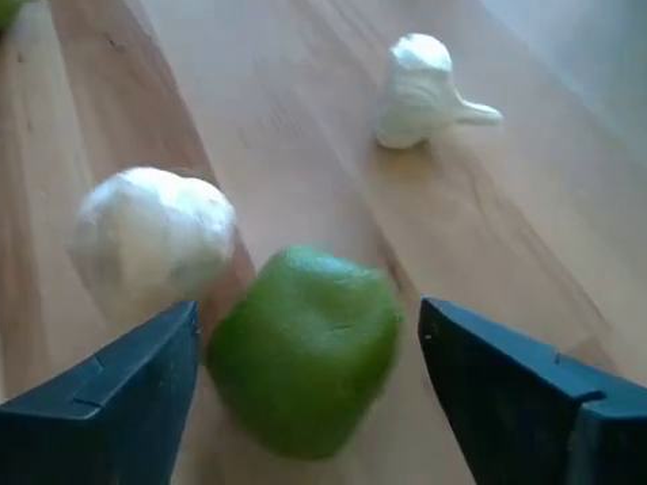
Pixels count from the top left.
Input: Before I do anything, I need to know how wide the green lime at (300,356) is.
1. 0.7 inches
2. 1.0 inches
3. 0.5 inches
4. 1.5 inches
Output: 4. 1.5 inches
Input: dist the green lime at (300,356) to the garlic bulb at (421,103)?
1. 3.5 inches
2. 5.1 inches
Output: 1. 3.5 inches
Input: As seen in the photo, which lies farther from the camera: the garlic bulb at (421,103) or the green lime at (300,356)?
1. the green lime
2. the garlic bulb
Output: 2. the garlic bulb
